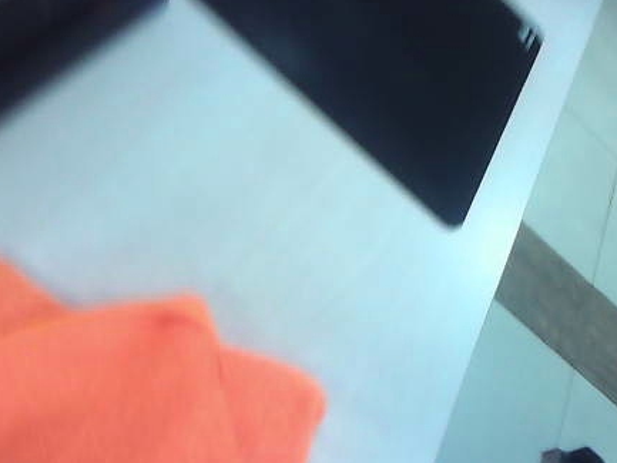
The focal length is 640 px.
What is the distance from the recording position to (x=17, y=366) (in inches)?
11.53

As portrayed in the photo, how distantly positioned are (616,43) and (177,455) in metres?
2.778

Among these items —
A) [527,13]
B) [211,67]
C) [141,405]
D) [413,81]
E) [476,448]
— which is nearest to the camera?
[141,405]

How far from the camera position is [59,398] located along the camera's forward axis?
289 millimetres

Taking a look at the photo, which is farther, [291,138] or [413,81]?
[413,81]

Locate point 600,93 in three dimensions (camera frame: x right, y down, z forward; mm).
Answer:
(1075, -509, 2343)

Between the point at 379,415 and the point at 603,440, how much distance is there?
4.709ft

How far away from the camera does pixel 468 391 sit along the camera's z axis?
142.2cm

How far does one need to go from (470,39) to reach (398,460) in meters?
0.410

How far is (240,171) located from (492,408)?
1.203m

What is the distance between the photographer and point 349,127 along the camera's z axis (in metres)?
0.486

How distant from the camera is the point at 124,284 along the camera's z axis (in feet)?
1.151

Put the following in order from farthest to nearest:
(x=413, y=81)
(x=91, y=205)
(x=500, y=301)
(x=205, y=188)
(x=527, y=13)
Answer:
(x=500, y=301)
(x=527, y=13)
(x=413, y=81)
(x=205, y=188)
(x=91, y=205)

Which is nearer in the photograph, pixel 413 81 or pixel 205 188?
pixel 205 188

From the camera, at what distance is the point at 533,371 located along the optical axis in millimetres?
1555

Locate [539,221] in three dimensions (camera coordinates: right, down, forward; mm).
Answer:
(662, -29, 1823)

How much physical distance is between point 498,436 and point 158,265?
4.080 feet

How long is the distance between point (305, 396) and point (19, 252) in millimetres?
167

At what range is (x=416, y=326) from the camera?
44.3 centimetres

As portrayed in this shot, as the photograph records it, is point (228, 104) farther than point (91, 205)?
Yes

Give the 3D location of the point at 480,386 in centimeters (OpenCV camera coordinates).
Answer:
(39.2, 35.4, 144.8)

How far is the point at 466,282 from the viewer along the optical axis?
0.486 m

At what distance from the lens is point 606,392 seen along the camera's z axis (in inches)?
65.55
